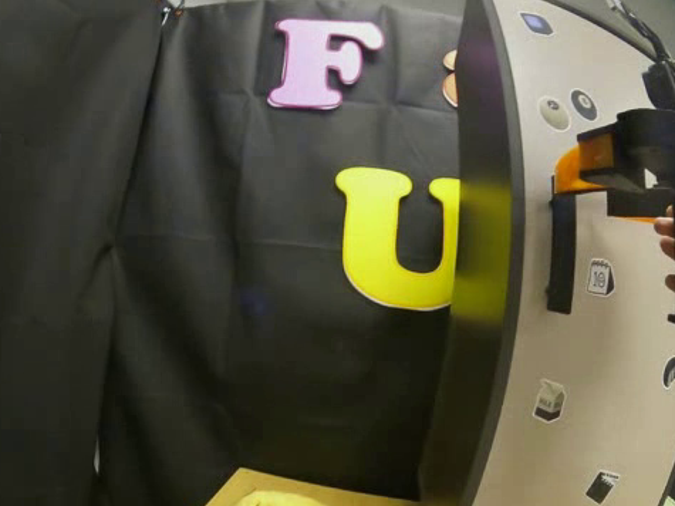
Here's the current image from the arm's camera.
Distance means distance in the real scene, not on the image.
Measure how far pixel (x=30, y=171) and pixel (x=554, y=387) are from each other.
98.6 centimetres
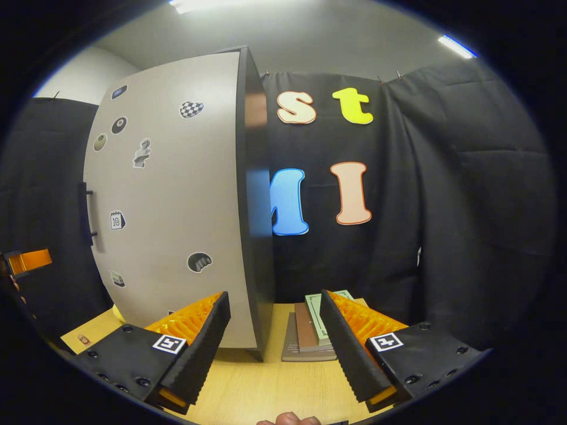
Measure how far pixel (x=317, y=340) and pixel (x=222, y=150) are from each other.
55.7 centimetres
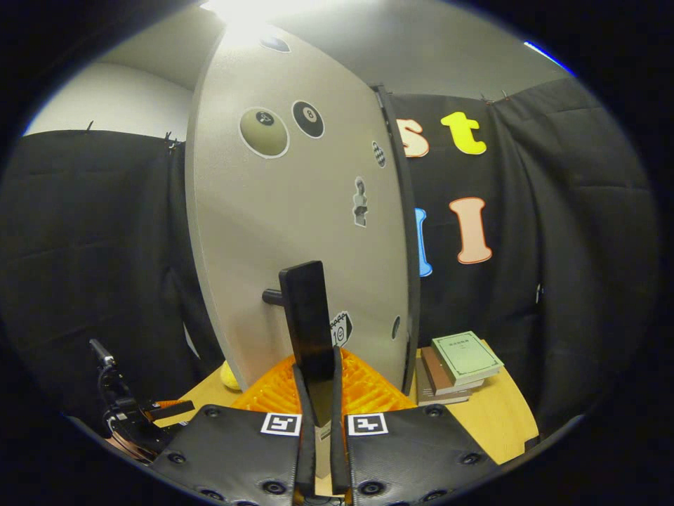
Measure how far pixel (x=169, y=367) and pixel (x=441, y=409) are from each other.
148.5 centimetres
